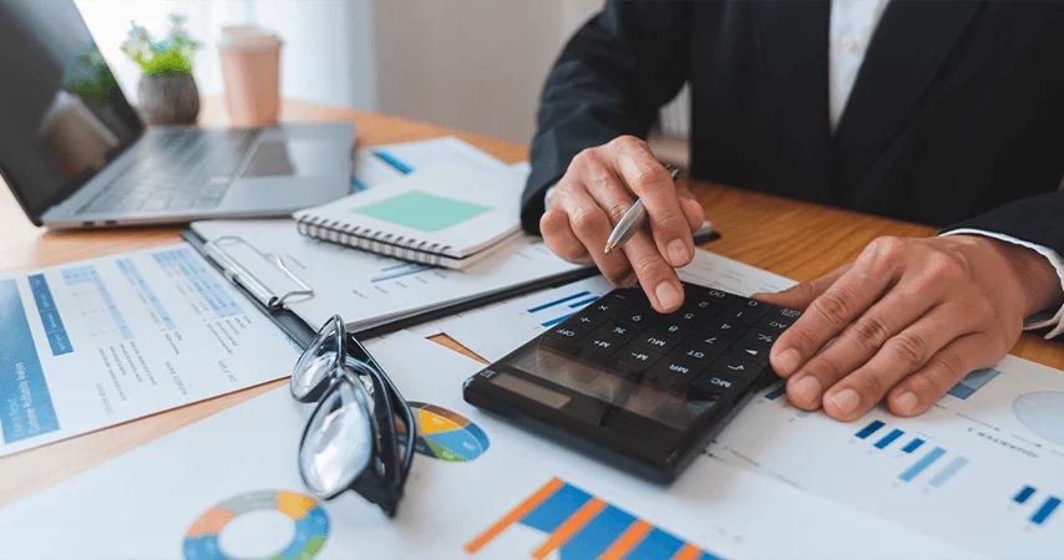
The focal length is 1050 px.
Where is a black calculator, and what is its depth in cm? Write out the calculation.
Pixel: (638, 377)
Endpoints: (469, 402), (800, 312)
Apparent span = √((800 - 469)² + (402 - 312)²) = 343 px
True span ≈ 15.8 cm
Depth = focal length · true span / apparent span = 1050 · 15.8 / 343 = 48.4 cm
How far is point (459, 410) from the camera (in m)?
0.478
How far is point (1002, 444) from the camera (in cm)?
46.0
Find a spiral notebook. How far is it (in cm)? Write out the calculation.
Pixel: (426, 217)
Endpoints: (299, 229), (518, 204)
Apparent span = √((518 - 299)² + (229 - 204)²) = 220 px
True span ≈ 14.4 cm
Depth = focal length · true span / apparent span = 1050 · 14.4 / 220 = 68.7 cm
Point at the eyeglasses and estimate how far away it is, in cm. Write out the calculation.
Pixel: (350, 421)
Endpoints: (325, 324), (388, 515)
Apparent span = √((388 - 325)² + (515 - 324)²) = 201 px
True span ≈ 8.4 cm
Depth = focal length · true span / apparent span = 1050 · 8.4 / 201 = 43.9 cm
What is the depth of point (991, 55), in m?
0.806
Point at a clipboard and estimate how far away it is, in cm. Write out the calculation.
Pixel: (308, 332)
Endpoints: (181, 235), (719, 235)
Apparent span = 719 - 181 = 538 px
True span ≈ 30.2 cm
Depth = focal length · true span / apparent span = 1050 · 30.2 / 538 = 58.9 cm
